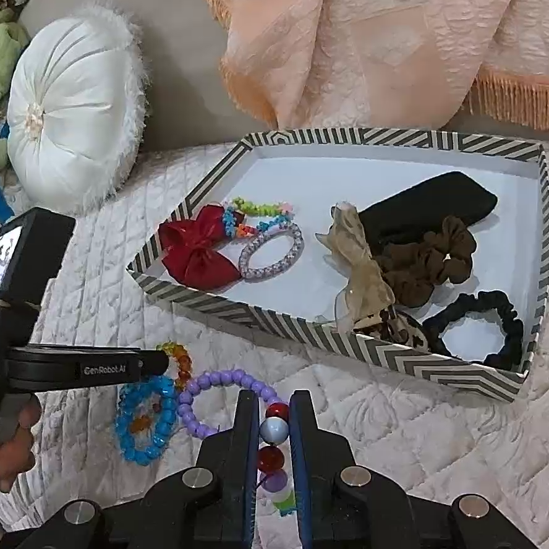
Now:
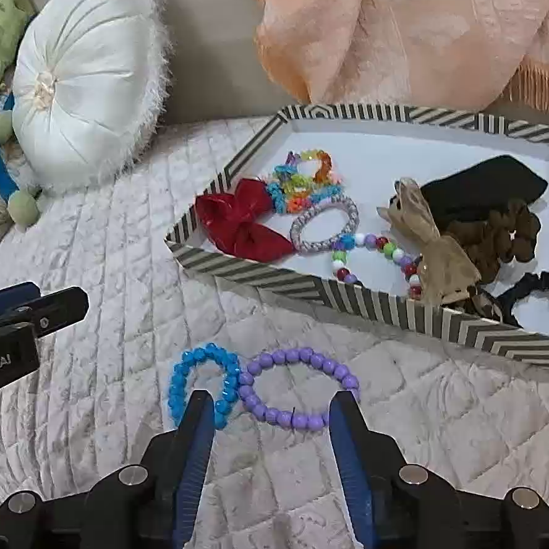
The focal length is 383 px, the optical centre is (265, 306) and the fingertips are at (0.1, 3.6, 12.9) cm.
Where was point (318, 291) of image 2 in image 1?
[250, 317]
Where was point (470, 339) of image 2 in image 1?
[392, 363]
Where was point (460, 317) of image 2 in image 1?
[373, 342]
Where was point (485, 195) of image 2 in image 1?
[425, 215]
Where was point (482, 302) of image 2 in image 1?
[399, 326]
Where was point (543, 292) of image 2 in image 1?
[480, 313]
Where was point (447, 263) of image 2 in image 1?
[367, 288]
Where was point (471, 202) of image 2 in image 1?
[411, 223]
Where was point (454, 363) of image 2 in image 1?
[377, 386]
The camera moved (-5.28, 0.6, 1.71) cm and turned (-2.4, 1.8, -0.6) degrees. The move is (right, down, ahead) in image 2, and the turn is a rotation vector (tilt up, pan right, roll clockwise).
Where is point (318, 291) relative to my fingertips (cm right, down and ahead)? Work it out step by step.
Same point in image 1: (250, 317)
Lens distortion: small
With the camera's turn undone = (250, 317) rotated by (2.4, -1.8, 0.6) degrees = (238, 301)
Parallax in x = 238 - 318 = -80 px
Pixels from centre = 238 - 265 = -27 px
Depth = (focal length * move right - pixels from centre * move ahead) / parallax = (383 * (-5.28) - (-27) * 1.71) / (-80) = (-2022.24 - (-46.17)) / (-80) = -1976.07 / (-80) = 24.7 cm
Right of the camera = (x - centre x) * depth / focal length = (318 - 265) * 24.7 / 383 = 3.4 cm
Down from the camera = (y - centre y) * depth / focal length = (291 - 306) * 24.7 / 383 = -1.0 cm
From the fingertips = (right, down, depth) - fingertips = (3.4, -1.0, 24.7) - (0.1, 3.6, 12.9) = (3.3, -4.6, 11.8) cm
If I closed now, would that point be between the fingertips? no
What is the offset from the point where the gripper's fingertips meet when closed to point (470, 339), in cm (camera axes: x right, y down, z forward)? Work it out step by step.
Same point in image 1: (392, 363)
Lens distortion: too large to triangulate
Estimated depth ≈ 19.9 cm
Right of the camera ≈ 11.9 cm
Down from the camera ≈ 1.9 cm
From the fingertips = (right, down, depth) - fingertips = (11.9, 1.9, 19.9) - (0.1, 3.6, 12.9) = (11.8, -1.7, 7.0) cm
If I closed now, would that point be between the fingertips? no
